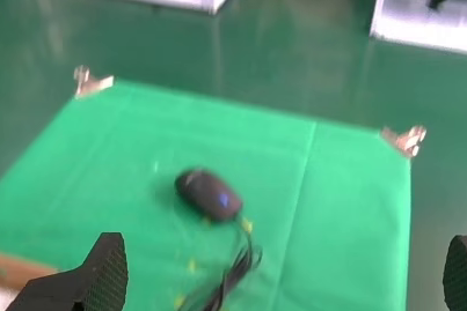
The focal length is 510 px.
**Question:** In the real world, how wide is the mouse?
**Answer:** ~2.0 inches

**Question:** The mouse: how long?
**Answer:** ~3.7 inches

**Question:** Please report the distance between the lens and the mouse.
**Answer:** ~26.1 inches

